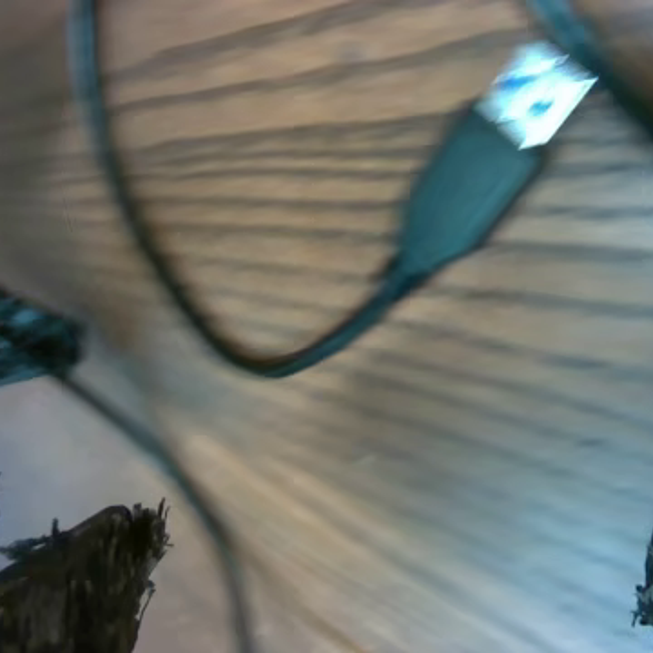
Q: Find the true width of the small connector seen at (541, 87).
A: 13 mm
Q: How far does the camera sit from the small connector seen at (541, 87)?
A: 93 mm
